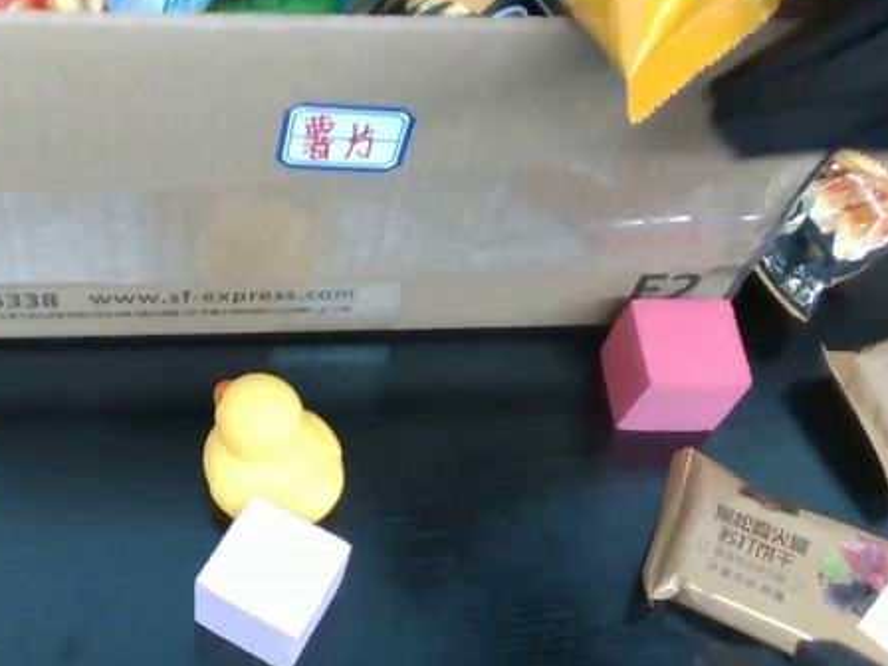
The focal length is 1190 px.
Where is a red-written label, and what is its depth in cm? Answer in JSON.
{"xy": [347, 135], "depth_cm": 36.4}
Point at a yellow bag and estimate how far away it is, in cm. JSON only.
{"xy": [676, 8], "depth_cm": 29.3}
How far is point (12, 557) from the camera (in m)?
0.406
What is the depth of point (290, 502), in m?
0.409
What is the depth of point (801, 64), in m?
0.305
